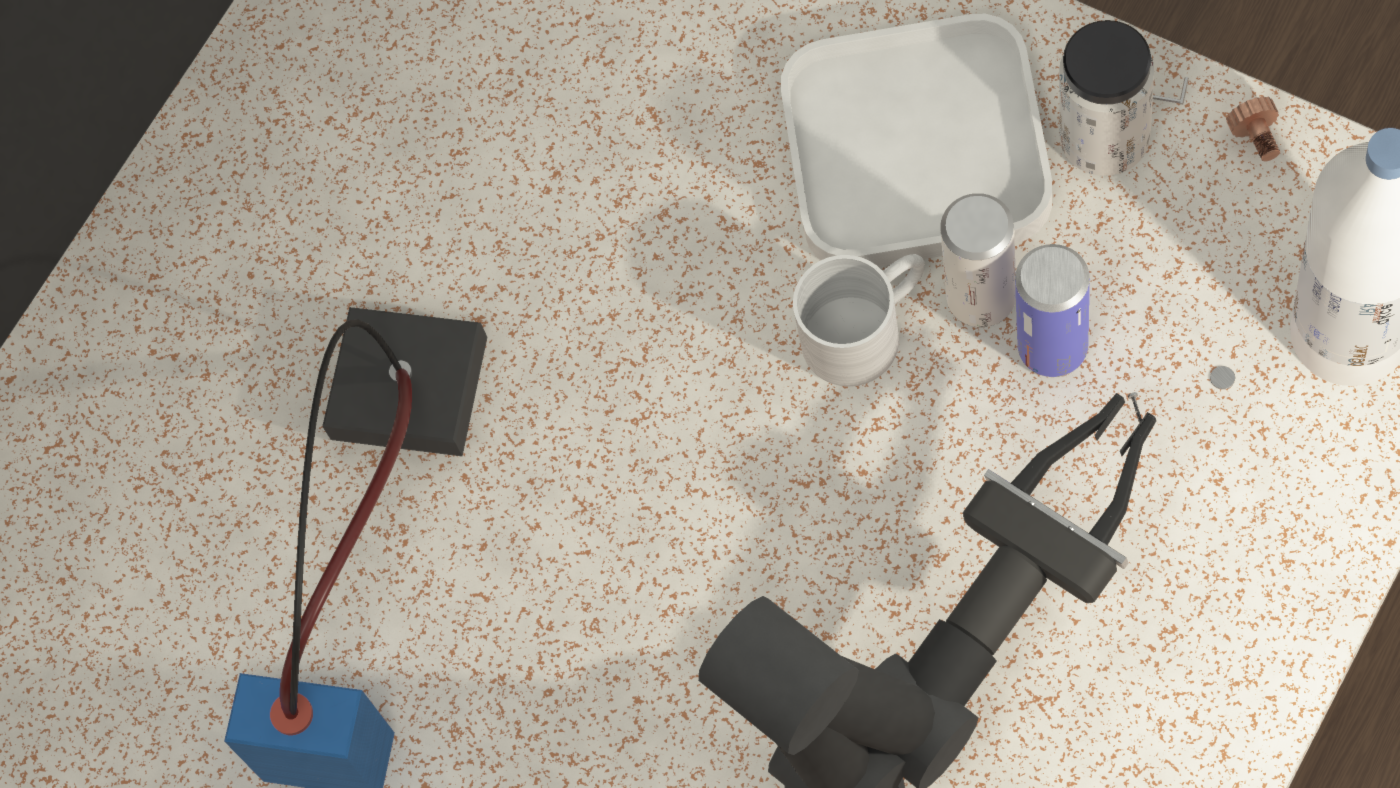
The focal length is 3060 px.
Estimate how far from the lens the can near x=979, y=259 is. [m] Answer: Looks like 2.20 m.
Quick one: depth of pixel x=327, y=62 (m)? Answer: It's roughly 2.47 m from the lens.
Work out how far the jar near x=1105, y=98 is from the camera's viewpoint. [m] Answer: Estimated at 2.24 m.
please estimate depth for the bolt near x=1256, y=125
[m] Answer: The depth is 2.33 m.
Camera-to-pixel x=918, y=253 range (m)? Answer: Approximately 2.34 m.
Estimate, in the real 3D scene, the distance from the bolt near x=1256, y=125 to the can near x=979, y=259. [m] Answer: About 0.28 m.
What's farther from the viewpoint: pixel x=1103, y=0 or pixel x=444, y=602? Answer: Pixel x=1103, y=0 is further.
